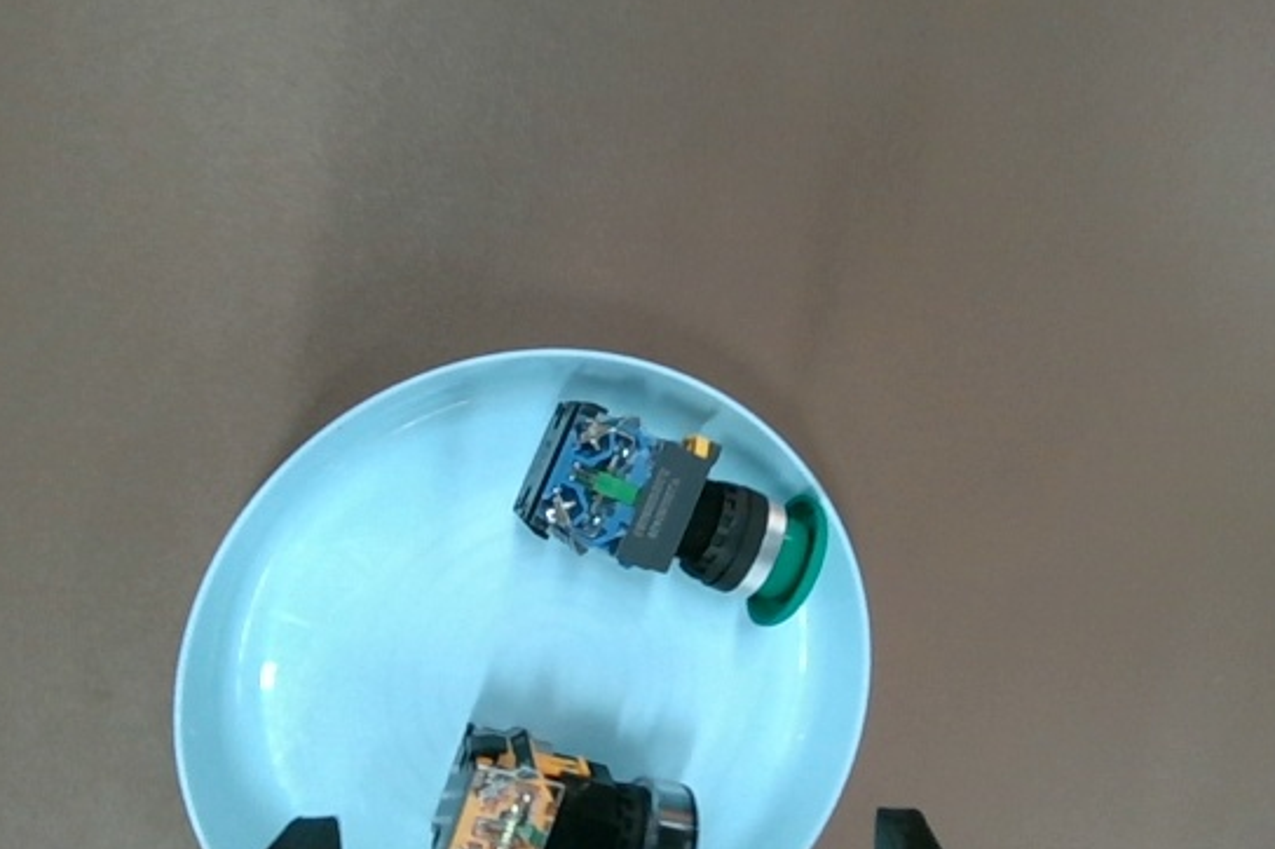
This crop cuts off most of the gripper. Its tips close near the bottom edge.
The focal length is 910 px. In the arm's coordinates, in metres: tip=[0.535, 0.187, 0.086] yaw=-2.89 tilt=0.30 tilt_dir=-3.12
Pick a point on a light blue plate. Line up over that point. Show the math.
Light blue plate: pixel (378, 608)
Where the gripper would land: (536, 661)
Gap right in the picture ≈ -0.041 m
Gap up in the picture ≈ 0.020 m
Picture right, in the arm's axes = (cos(yaw), sin(yaw)) = (cos(-2.89), sin(-2.89)) = (-0.969, -0.249)
Picture up, in the arm's axes = (-sin(yaw), cos(yaw)) = (0.249, -0.969)
Move = gap right · picture right + gap up · picture up = -0.041 · (-0.969, -0.249) + 0.020 · (0.249, -0.969) = (0.045, -0.009) m
Target = tip + move = (0.535, 0.187) + (0.045, -0.009) = (0.580, 0.178) m
Distance to move = √(0.045² + (-0.009)²) = 0.046 m
Already lined up (within 0.02 m)? 0.046 ≥ 0.02, so no
